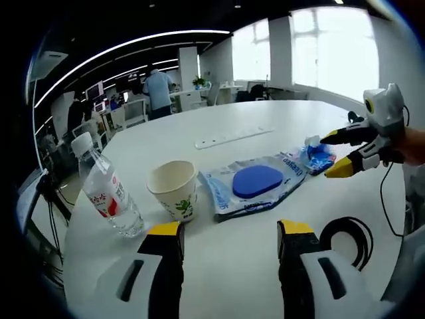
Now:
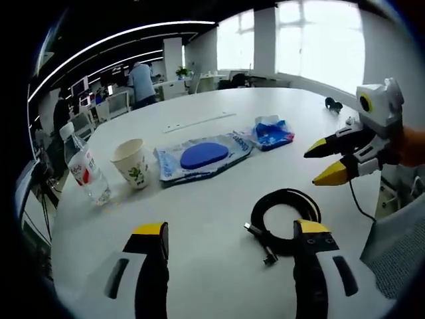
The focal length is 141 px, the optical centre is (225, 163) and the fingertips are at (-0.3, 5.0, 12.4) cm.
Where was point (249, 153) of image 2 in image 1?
[303, 179]
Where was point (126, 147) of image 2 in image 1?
[169, 173]
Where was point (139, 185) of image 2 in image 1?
[186, 218]
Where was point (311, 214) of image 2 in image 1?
[364, 244]
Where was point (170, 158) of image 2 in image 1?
[220, 184]
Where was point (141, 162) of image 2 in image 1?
[192, 193]
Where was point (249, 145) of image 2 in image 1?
[303, 170]
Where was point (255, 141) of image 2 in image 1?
[307, 165]
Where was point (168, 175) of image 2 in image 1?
[223, 206]
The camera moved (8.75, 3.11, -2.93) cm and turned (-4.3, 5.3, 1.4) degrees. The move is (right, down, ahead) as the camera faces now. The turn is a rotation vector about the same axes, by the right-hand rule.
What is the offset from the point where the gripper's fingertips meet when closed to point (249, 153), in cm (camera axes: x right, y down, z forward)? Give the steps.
In image 1: (303, 179)
Lens distortion: too large to triangulate
Depth ≈ 31.0 cm
Right of the camera = (x - centre x) * depth / focal length = (249 - 225) * 31.0 / 141 = 5.3 cm
Down from the camera = (y - centre y) * depth / focal length = (153 - 163) * 31.0 / 141 = -2.2 cm
Offset = (right, down, depth) - fingertips = (5.3, -2.2, 31.0) - (-0.3, 5.0, 12.4) = (5.6, -7.2, 18.6) cm
Between the fingers? no
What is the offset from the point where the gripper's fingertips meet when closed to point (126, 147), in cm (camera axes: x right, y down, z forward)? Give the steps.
In image 1: (169, 173)
Lens distortion: too large to triangulate
Depth ≈ 23.3 cm
Right of the camera ≈ -20.2 cm
Down from the camera ≈ -3.2 cm
Offset = (right, down, depth) - fingertips = (-20.2, -3.2, 23.3) - (-0.3, 5.0, 12.4) = (-19.9, -8.2, 10.9) cm
Between the fingers? no
